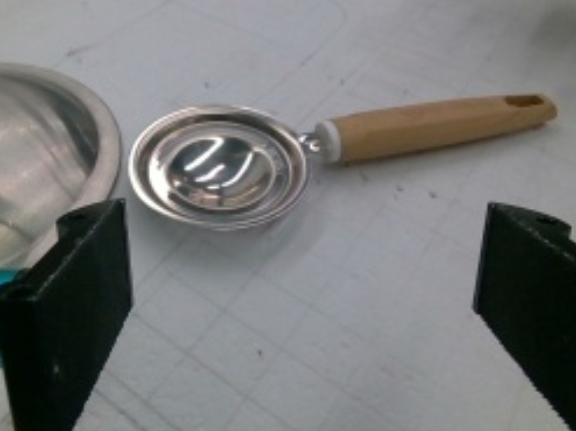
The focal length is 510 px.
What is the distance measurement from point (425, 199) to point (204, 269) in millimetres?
100

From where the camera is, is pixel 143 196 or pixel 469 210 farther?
pixel 469 210

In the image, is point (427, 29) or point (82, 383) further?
point (427, 29)

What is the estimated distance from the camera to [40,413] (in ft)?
0.232

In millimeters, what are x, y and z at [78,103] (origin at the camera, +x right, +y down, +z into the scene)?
(-100, -53, 234)

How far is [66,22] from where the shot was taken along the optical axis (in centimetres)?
28.4

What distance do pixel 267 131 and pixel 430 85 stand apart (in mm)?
107

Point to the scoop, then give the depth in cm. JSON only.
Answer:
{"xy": [220, 166], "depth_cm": 20.8}

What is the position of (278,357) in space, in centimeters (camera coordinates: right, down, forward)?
(-0.3, 4.7, 16.7)

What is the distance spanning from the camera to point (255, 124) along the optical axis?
0.733 feet

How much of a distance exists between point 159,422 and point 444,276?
11.5 cm

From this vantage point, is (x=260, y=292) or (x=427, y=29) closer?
(x=260, y=292)

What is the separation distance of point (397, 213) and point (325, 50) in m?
0.122

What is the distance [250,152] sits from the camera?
0.214 meters

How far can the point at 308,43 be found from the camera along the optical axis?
292mm

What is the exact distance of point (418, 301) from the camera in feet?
0.615

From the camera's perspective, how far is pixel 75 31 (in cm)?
27.8

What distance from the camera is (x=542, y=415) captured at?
0.165 meters
